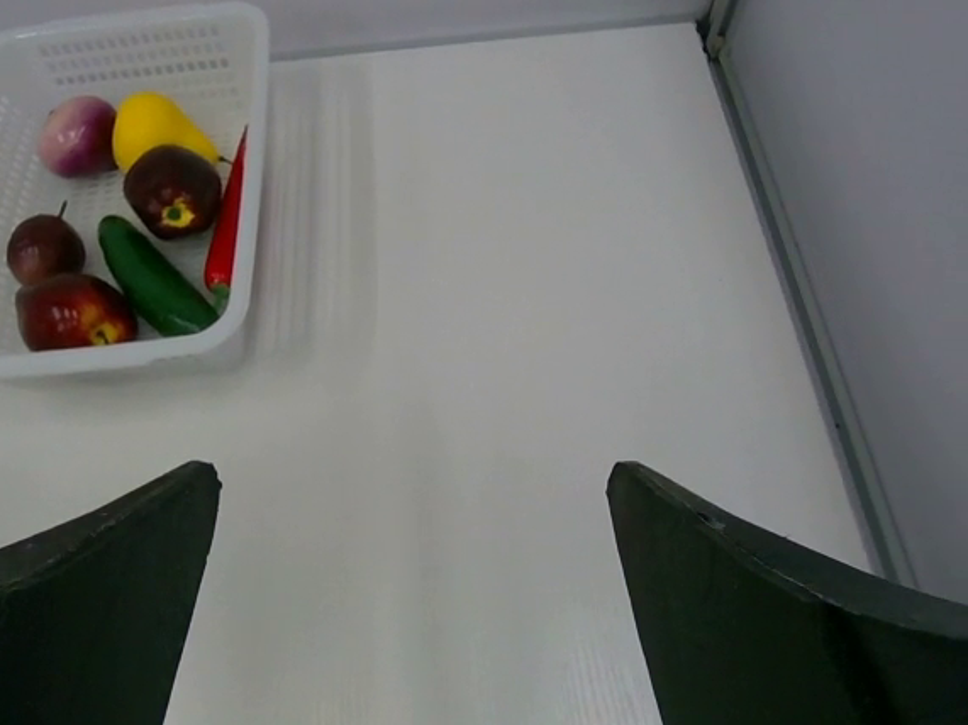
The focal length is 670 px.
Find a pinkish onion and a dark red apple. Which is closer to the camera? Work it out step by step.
Pinkish onion: pixel (75, 139), depth ≈ 57.0 cm
Dark red apple: pixel (72, 309), depth ≈ 47.9 cm
Comparison: 47.9 < 57.0
Closer: dark red apple
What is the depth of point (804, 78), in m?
0.532
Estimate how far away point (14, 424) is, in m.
0.526
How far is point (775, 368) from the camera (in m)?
0.492
